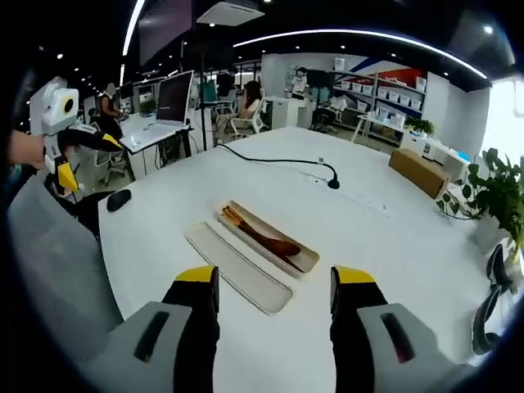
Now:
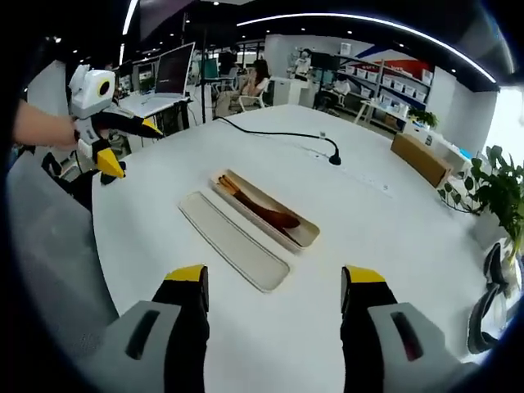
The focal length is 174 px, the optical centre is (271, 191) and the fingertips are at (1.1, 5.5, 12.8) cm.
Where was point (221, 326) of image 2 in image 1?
[230, 344]
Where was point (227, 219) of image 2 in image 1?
[232, 248]
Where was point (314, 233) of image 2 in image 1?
[314, 259]
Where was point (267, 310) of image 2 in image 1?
[272, 330]
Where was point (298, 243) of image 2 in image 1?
[299, 269]
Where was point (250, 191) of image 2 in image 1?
[253, 221]
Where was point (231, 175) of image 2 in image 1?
[234, 206]
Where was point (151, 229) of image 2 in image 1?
[160, 257]
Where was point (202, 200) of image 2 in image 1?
[208, 230]
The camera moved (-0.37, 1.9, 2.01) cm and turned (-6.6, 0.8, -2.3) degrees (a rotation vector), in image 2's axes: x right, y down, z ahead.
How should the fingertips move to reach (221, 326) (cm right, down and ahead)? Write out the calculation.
Match in image 1: (230, 344)
Lens distortion: too large to triangulate
Depth ≈ 15.7 cm
Right of the camera ≈ -6.0 cm
Down from the camera ≈ 16.6 cm
From the fingertips = (right, down, depth) - fingertips = (-6.0, 16.6, 15.7) - (1.1, 5.5, 12.8) = (-7.1, 11.1, 2.9) cm
Would the fingertips close on that exact spot? no
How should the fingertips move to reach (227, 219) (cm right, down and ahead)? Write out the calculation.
Match in image 1: (232, 248)
Lens distortion: small
Corrected for the turn = (232, 248) rotated by (6.6, -0.8, 2.3) degrees = (229, 225)
Parallax in y = 225 - 219 = 6 px, too small to triangulate
Depth ≈ 29.1 cm
Right of the camera ≈ -7.6 cm
Down from the camera ≈ 4.8 cm
From the fingertips = (right, down, depth) - fingertips = (-7.6, 4.8, 29.1) - (1.1, 5.5, 12.8) = (-8.7, -0.7, 16.3) cm
Would the fingertips close on that exact spot? no
